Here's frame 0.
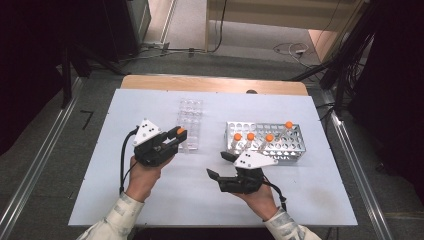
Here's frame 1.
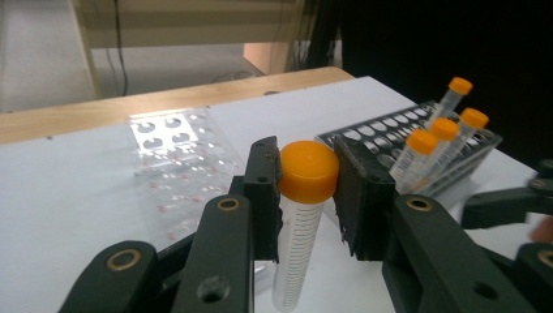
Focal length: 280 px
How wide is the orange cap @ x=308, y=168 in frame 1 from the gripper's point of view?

0.7in

